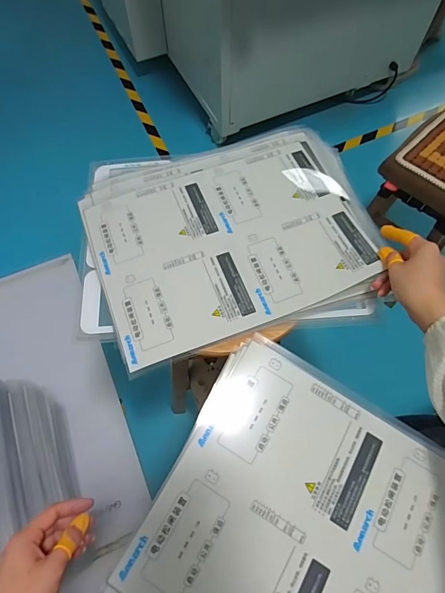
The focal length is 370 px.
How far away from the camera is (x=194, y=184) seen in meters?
0.593

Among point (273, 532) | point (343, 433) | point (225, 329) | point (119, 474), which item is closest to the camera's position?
point (273, 532)

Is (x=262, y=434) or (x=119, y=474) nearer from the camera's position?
(x=262, y=434)

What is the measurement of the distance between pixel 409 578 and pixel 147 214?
1.759ft

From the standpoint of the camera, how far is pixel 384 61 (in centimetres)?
142.4

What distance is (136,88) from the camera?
1.694 m

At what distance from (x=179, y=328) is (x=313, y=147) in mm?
385

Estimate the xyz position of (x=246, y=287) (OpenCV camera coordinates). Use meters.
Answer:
(0.033, -0.013, 0.516)

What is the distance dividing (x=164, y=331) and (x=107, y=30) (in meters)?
1.960

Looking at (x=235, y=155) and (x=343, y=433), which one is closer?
(x=343, y=433)

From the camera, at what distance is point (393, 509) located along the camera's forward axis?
0.389 meters

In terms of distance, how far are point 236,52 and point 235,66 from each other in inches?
1.51

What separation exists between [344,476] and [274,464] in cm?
7.5

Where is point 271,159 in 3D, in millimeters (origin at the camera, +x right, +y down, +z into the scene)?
(80, -224, 612)

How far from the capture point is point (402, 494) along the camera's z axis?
39.6 centimetres

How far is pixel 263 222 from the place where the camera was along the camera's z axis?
0.560m

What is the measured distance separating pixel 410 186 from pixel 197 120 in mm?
1033

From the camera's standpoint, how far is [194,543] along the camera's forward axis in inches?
14.35

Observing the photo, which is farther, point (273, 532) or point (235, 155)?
point (235, 155)

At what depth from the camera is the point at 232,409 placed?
40.8 centimetres

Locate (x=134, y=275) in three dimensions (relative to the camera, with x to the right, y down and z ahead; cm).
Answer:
(-12.3, -2.9, 52.3)

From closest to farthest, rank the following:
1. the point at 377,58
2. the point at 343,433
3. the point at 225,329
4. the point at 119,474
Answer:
1. the point at 343,433
2. the point at 225,329
3. the point at 119,474
4. the point at 377,58

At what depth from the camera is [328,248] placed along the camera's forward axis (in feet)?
1.758
